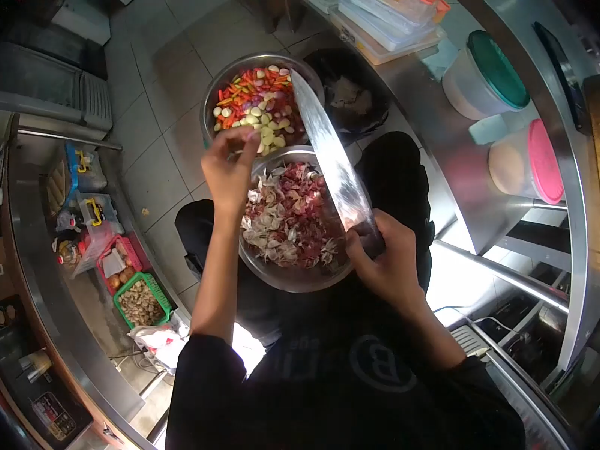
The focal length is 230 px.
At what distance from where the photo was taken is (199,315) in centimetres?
32.9

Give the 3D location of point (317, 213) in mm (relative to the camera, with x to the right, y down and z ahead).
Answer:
(39, -25, 508)

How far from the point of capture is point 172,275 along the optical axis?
111.6 cm

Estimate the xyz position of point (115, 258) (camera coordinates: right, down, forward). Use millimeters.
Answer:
(-919, 165, 865)

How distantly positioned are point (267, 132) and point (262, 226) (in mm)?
204

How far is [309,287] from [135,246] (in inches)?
38.33

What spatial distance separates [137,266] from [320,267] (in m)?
0.91

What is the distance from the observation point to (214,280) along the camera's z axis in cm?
33.0

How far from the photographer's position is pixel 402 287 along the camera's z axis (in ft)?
0.89

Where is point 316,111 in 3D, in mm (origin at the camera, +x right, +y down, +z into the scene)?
(17, -119, 221)

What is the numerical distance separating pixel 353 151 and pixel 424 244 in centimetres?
47.2

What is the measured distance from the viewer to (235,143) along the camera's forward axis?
354 millimetres

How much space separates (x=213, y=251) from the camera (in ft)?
1.08

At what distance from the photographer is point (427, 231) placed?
1.422 feet

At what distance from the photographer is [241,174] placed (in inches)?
12.13

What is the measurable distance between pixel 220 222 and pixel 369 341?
11.11 inches

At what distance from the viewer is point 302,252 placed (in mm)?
521
